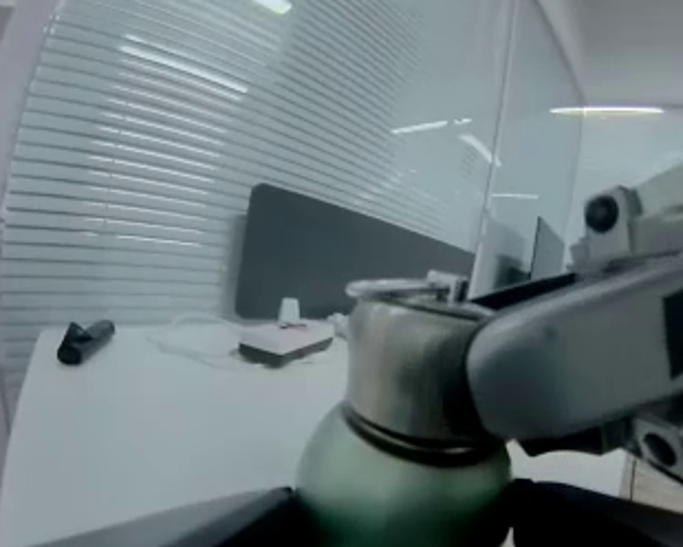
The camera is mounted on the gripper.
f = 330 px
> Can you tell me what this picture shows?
A robotic gripper is near a green bottle-like container with a metallic top, in front of a white desk in an office with window blinds.
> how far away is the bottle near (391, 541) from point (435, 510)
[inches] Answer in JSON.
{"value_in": 0.6}
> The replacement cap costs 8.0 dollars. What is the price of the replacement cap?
The replacement cap costs 8.0 dollars.
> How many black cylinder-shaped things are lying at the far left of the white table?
Just one.
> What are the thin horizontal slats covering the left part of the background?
They are window blinds.
